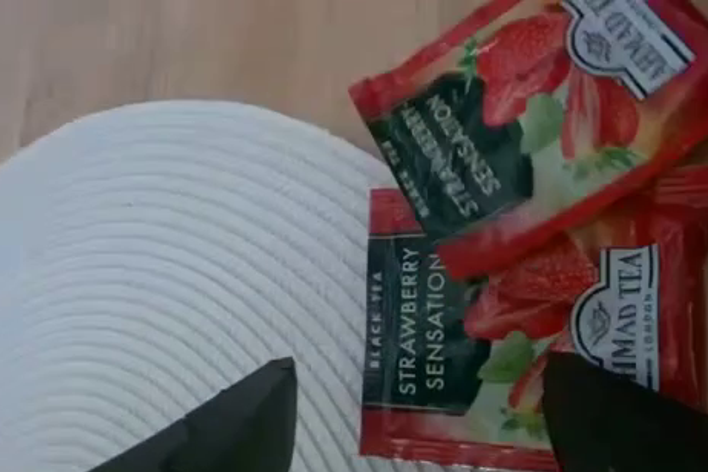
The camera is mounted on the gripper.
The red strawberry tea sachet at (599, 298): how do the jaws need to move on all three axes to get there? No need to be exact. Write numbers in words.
Right by four centimetres; up by two centimetres; back by zero centimetres
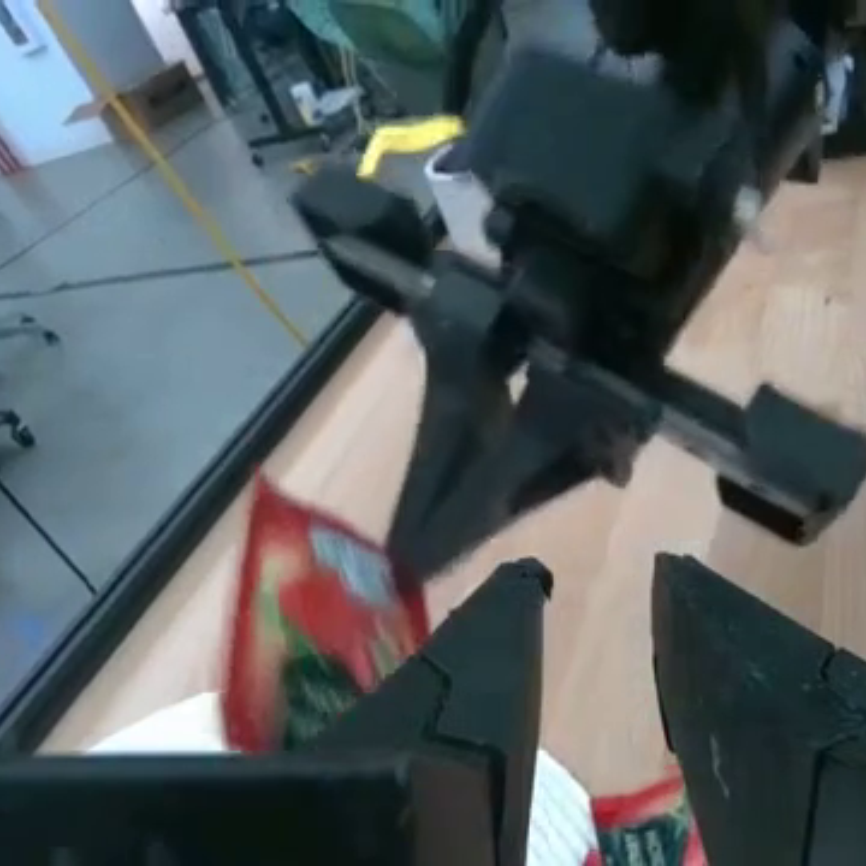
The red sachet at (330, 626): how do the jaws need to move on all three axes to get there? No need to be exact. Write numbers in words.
Left by five centimetres; down by four centimetres; forward by five centimetres
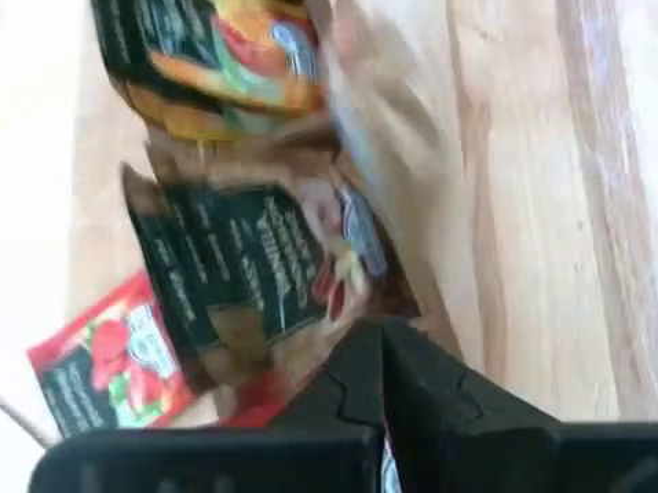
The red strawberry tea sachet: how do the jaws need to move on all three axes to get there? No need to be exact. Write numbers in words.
Left by eleven centimetres; down by six centimetres; forward by seven centimetres
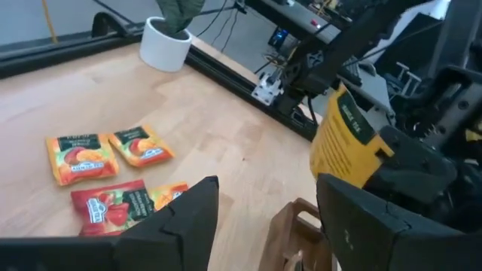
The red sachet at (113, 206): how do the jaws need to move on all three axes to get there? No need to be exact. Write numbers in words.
Left by fifteen centimetres; down by ten centimetres; forward by twelve centimetres
